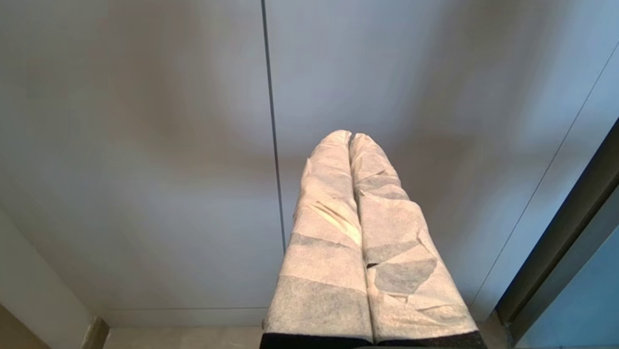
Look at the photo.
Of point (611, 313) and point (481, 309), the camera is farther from point (481, 309).
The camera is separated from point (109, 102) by 0.563 m.
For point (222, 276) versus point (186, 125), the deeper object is point (222, 276).
